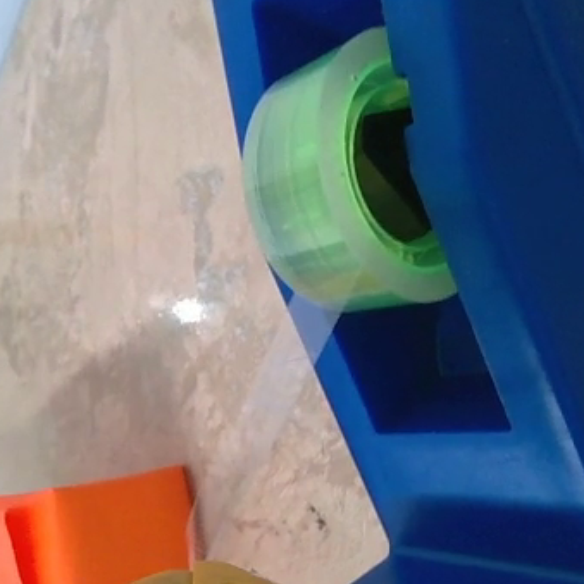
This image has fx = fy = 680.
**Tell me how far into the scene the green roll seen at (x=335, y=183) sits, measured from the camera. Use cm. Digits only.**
10.2

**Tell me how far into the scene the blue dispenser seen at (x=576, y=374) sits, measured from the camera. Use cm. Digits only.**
10.1

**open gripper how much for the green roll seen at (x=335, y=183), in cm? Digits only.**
2.6

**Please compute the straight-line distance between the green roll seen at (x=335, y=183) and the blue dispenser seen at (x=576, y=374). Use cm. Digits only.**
4.6

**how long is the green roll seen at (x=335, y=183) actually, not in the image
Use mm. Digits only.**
41

